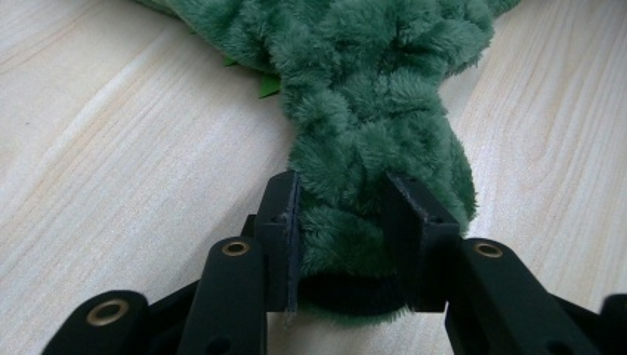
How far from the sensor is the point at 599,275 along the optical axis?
12.4cm

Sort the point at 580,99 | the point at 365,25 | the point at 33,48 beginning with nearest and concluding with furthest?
the point at 365,25, the point at 33,48, the point at 580,99

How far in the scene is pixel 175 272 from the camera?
10.5 cm

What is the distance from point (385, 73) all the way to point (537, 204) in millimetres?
86

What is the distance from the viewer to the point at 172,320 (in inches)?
2.49

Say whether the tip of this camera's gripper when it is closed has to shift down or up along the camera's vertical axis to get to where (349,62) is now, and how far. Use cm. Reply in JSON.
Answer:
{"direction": "up", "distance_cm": 4.3}

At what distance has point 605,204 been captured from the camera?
0.134 metres

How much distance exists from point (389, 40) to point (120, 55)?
103mm

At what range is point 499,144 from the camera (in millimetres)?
136

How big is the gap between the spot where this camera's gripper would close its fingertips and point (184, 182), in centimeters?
5.6

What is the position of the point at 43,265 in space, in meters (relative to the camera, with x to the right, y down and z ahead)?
(-0.085, 0.028, 0.100)

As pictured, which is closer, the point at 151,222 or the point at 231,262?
the point at 231,262

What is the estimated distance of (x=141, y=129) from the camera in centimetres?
11.7

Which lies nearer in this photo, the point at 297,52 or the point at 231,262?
the point at 231,262

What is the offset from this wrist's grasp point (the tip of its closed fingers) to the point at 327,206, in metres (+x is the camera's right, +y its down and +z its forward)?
(-0.006, 0.001, -0.020)

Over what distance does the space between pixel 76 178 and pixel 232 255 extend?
79 mm

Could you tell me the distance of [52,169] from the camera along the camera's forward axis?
10.9 centimetres

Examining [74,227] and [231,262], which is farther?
[74,227]

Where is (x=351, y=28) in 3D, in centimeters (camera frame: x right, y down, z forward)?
(1.1, -4.6, 9.8)

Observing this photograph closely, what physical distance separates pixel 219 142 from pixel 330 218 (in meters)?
0.055

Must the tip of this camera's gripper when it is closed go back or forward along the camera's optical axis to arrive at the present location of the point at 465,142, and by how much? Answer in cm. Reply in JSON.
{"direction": "forward", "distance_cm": 2.1}

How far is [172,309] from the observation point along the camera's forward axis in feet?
0.208

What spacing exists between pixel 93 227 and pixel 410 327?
0.111m

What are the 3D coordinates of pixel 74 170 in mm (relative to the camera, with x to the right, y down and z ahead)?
(-82, -2, 110)

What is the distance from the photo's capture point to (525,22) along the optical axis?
0.528ft

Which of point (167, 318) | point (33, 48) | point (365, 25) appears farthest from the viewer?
point (33, 48)

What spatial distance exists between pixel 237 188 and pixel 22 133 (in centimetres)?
7.7
